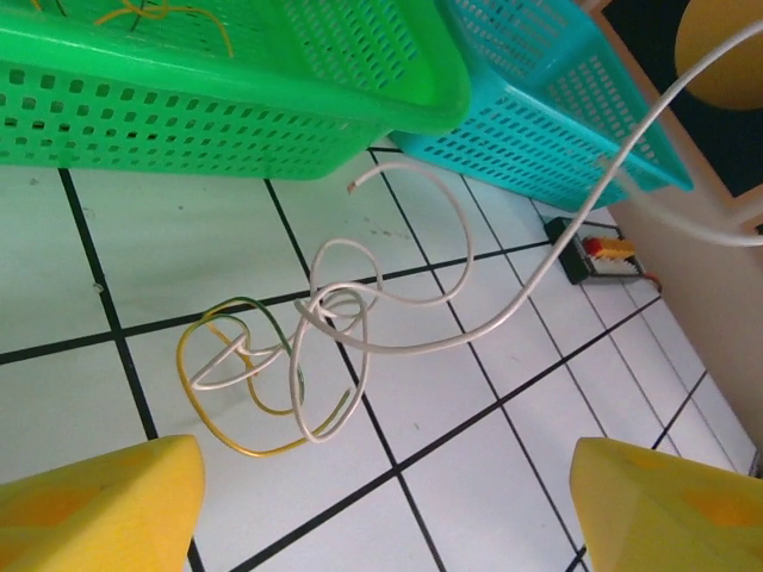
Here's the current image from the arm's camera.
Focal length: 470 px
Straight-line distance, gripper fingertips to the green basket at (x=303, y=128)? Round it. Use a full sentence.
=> Measured from the fingertips, the green basket at (x=303, y=128) is 16 centimetres away.
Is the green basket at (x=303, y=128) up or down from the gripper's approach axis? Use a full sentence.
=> In the tool frame, the vertical direction toward the green basket at (x=303, y=128) is up.
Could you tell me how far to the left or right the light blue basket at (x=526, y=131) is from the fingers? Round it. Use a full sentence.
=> The lateral move that lines the hand up with the light blue basket at (x=526, y=131) is 10 centimetres to the right.
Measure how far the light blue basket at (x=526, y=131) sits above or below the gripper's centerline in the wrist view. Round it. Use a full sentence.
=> In the gripper's frame, the light blue basket at (x=526, y=131)'s up/down displacement from the approach line is 2 centimetres up.
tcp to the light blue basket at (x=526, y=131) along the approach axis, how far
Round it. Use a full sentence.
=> Looking down the gripper's axis, the fingertips are behind the light blue basket at (x=526, y=131) by 29 centimetres.
